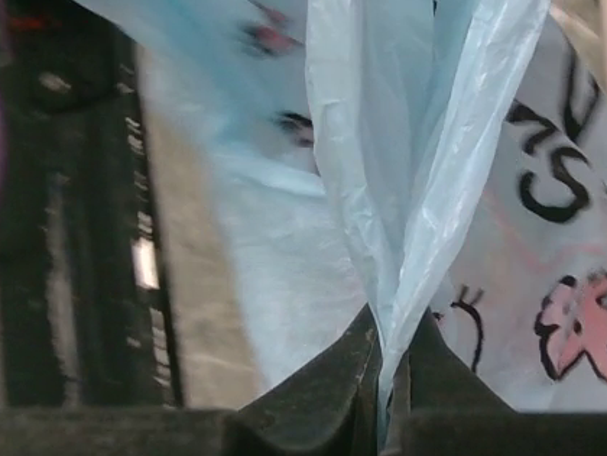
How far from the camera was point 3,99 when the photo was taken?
47.7cm

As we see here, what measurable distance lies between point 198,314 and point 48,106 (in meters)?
0.181

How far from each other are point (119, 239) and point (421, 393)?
36.6 centimetres

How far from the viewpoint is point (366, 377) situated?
92 mm

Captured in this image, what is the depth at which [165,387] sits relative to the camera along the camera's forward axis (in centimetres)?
39.9

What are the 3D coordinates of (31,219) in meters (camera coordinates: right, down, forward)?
(-0.175, -0.006, 0.452)

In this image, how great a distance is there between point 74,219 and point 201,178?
96mm

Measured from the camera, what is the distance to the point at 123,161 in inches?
17.05

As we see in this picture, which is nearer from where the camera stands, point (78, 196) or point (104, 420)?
point (104, 420)

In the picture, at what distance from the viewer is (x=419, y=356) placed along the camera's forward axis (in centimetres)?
9.8

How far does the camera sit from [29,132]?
18.30 inches

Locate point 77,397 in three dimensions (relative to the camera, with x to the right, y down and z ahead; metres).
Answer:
(-0.136, 0.104, 0.418)

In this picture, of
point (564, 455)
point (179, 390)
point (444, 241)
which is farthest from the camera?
point (179, 390)

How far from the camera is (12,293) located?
0.449 metres

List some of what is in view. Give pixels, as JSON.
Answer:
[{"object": "bag", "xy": [406, 100]}]

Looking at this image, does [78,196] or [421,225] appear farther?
[78,196]

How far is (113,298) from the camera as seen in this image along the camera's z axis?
0.421 metres

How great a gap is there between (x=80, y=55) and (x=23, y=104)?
0.053 m
